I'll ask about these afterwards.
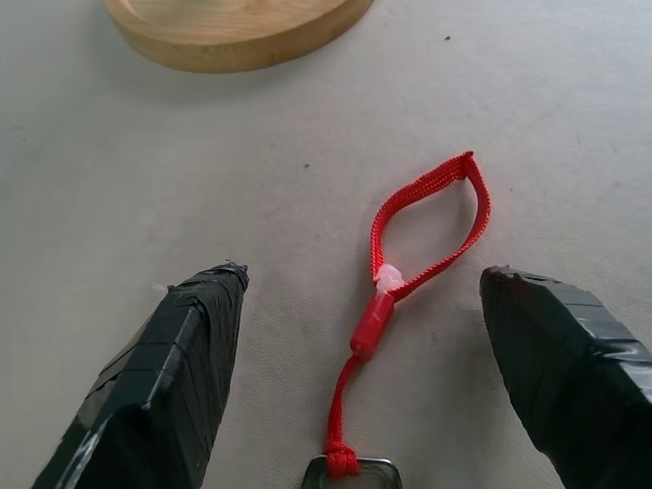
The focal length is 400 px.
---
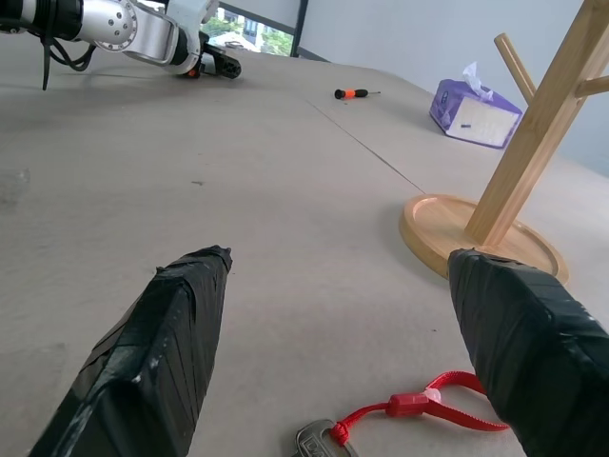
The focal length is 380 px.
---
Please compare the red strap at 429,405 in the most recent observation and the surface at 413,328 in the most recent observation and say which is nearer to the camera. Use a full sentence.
For the red strap at 429,405 in the most recent observation versus the surface at 413,328 in the most recent observation, closer to the camera is the red strap at 429,405 in the most recent observation.
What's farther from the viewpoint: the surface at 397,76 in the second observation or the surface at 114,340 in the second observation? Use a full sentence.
Of the two, the surface at 397,76 in the second observation and the surface at 114,340 in the second observation, the farther is the surface at 397,76 in the second observation.
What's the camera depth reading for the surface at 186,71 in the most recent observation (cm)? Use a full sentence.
The distance from the camera to the surface at 186,71 in the most recent observation is 48.6 centimeters.
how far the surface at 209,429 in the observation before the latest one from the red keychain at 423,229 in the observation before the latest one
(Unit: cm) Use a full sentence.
A straight line from the surface at 209,429 in the observation before the latest one to the red keychain at 423,229 in the observation before the latest one would be 7.8 centimeters long.
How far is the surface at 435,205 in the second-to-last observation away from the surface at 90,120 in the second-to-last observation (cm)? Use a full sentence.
The distance from the surface at 435,205 in the second-to-last observation to the surface at 90,120 in the second-to-last observation is 14.4 centimeters.
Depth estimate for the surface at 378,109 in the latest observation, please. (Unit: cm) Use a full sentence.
The depth of the surface at 378,109 in the latest observation is 61.3 centimeters.
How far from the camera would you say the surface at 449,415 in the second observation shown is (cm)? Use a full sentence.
The surface at 449,415 in the second observation shown is at a depth of 16.1 centimeters.
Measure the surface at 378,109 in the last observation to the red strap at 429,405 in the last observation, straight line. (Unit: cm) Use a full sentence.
A straight line from the surface at 378,109 in the last observation to the red strap at 429,405 in the last observation would be 53.1 centimeters long.
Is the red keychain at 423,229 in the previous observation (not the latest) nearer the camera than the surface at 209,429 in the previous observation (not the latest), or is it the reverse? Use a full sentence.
In the comparison between the red keychain at 423,229 in the previous observation (not the latest) and the surface at 209,429 in the previous observation (not the latest), the closer to the camera is the surface at 209,429 in the previous observation (not the latest).
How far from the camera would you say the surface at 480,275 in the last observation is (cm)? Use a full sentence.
The surface at 480,275 in the last observation has a depth from the camera of 8.5 centimeters.
